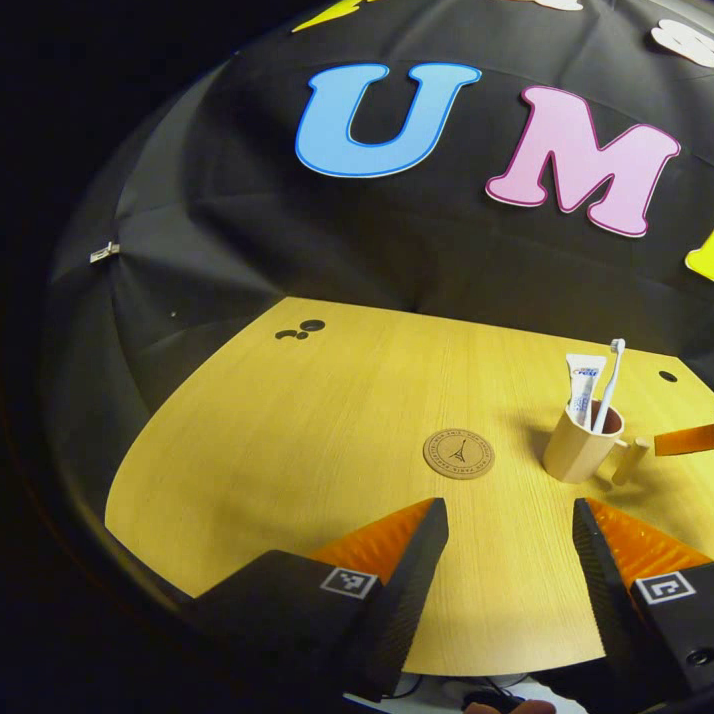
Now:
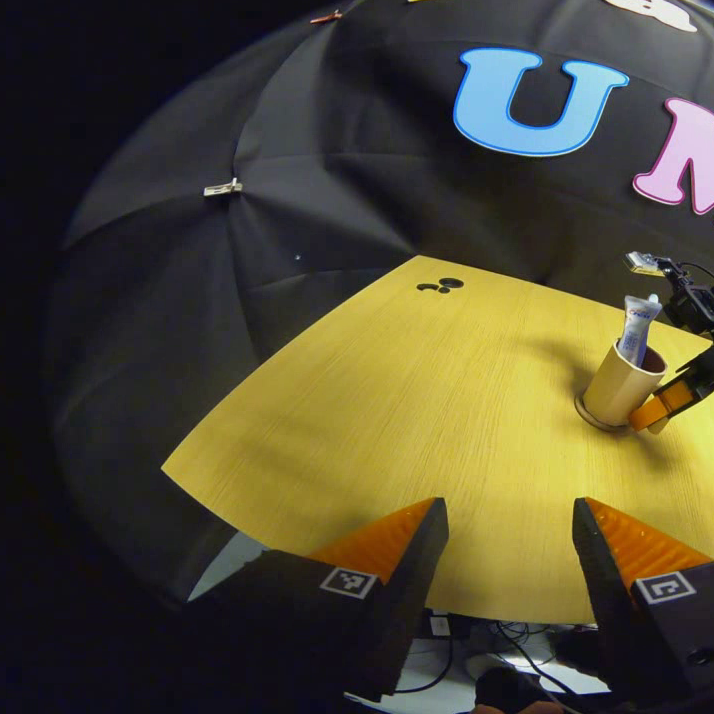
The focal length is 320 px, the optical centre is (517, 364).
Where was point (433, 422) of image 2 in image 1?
[272, 491]
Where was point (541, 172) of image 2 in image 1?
[386, 193]
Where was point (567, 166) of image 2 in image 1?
[413, 182]
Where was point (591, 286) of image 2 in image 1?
[463, 306]
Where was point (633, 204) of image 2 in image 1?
[490, 212]
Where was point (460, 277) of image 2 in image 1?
[322, 317]
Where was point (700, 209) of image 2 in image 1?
[567, 206]
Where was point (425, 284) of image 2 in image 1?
[284, 331]
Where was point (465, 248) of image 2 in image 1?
[329, 284]
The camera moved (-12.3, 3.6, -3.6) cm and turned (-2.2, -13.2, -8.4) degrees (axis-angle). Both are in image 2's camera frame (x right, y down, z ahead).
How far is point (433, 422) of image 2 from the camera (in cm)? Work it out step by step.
Match in image 1: (272, 491)
Lens distortion: too large to triangulate
Depth by eye ≈ 33.6 cm
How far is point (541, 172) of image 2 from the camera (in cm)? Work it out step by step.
Match in image 1: (386, 193)
Lens distortion: too large to triangulate
Depth by eye ≈ 56.0 cm
